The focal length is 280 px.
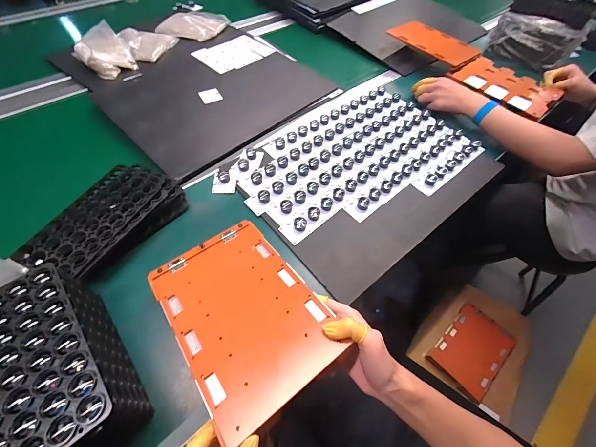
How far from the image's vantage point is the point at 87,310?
34.4 centimetres

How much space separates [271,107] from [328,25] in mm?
437

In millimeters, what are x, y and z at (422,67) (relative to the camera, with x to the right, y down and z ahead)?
(375, -471, 836)

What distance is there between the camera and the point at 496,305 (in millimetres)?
1006

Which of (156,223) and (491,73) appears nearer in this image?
(156,223)

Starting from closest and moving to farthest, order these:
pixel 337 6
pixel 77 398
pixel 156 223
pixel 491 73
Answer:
1. pixel 77 398
2. pixel 156 223
3. pixel 491 73
4. pixel 337 6

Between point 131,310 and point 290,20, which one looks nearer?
point 131,310

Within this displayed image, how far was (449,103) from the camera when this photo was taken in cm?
65.1

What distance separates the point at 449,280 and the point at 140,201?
1.004m

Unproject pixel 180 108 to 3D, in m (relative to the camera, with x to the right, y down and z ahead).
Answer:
(-0.268, -0.264, 0.635)

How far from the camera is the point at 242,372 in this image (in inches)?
11.75

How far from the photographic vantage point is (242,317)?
13.28 inches

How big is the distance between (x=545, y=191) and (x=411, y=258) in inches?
16.95

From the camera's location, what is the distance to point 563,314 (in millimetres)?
973

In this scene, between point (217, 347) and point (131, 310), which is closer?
point (217, 347)

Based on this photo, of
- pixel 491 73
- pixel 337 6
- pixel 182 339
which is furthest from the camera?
pixel 337 6

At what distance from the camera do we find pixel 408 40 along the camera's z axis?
76.8 centimetres

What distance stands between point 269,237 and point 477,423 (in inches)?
14.60

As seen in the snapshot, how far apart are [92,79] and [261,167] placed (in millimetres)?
535

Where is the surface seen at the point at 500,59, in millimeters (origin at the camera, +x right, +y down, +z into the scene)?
(625, -506, 853)

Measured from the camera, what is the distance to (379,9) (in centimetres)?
98.5

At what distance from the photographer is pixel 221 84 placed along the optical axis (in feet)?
2.261

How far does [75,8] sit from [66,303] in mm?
1226
